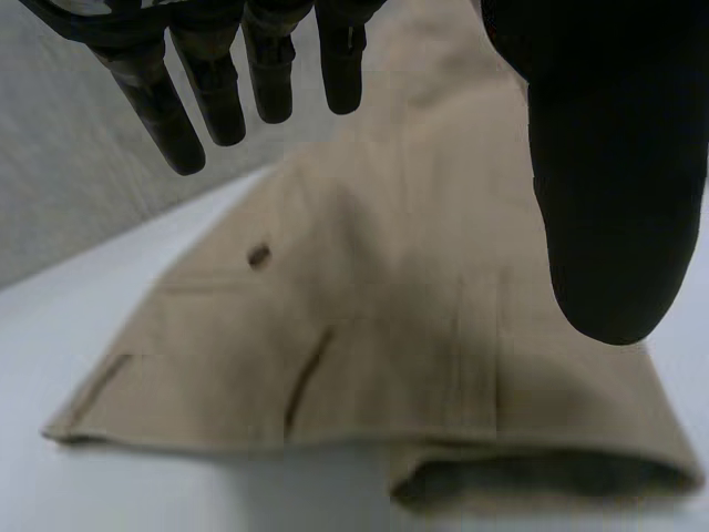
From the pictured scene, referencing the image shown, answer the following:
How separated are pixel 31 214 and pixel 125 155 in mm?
140

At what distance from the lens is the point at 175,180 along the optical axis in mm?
652

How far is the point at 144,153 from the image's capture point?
62.1 centimetres

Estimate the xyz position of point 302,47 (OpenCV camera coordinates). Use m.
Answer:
(-0.087, -0.369, 0.718)

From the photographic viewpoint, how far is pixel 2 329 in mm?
449

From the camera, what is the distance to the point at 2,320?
1.537ft

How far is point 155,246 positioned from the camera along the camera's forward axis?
21.08 inches

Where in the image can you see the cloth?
(366, 334)

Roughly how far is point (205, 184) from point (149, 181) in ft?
0.269

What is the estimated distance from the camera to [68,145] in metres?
0.567

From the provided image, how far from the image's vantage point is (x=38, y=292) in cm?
51.7

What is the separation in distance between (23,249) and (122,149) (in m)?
0.184

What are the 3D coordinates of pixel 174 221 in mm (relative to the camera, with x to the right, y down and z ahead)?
(-253, -68, 606)

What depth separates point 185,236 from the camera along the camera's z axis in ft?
1.745

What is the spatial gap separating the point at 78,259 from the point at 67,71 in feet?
0.792
